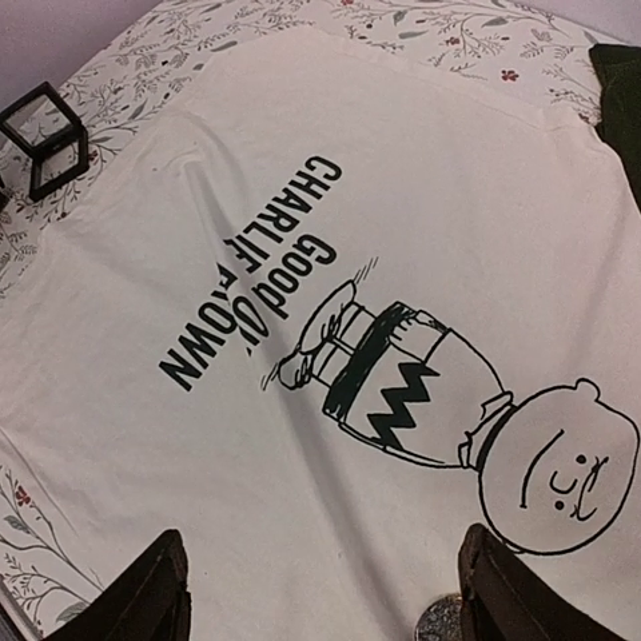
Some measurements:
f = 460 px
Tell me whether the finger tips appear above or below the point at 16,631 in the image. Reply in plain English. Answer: In the image, the finger tips are above the point at 16,631.
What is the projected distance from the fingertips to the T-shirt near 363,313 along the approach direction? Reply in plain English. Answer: The along-axis distance from the fingertips to the T-shirt near 363,313 works out to 18.1 cm.
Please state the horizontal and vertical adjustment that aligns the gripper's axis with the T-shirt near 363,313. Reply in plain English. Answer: To line the gripper up with the T-shirt near 363,313 in its own frame, it should move 2.7 cm to the right and 2.1 cm down.
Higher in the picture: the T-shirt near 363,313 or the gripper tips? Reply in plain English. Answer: In the picture, the T-shirt near 363,313 appears higher than the gripper tips.
